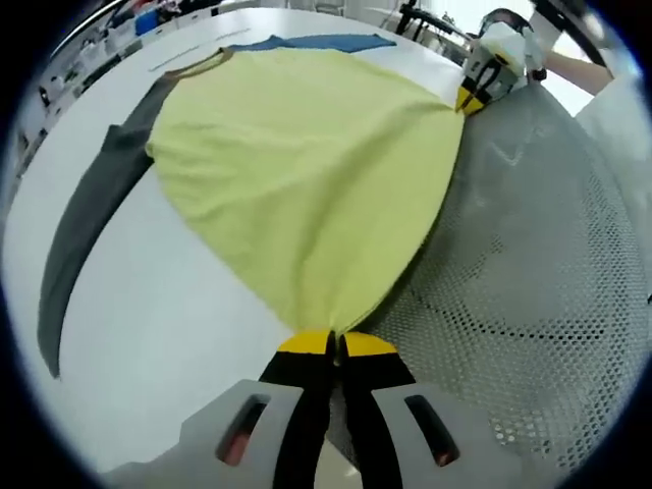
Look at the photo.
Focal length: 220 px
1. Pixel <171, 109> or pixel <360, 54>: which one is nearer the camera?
Pixel <171, 109>.
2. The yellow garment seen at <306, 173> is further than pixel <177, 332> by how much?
0.052 m.
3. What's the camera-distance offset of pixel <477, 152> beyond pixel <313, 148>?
0.059 m.
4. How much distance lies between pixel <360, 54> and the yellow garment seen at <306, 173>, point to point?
0.341 m.
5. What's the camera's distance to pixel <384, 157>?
0.183 m.
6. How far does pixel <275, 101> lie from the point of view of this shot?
0.189 m.
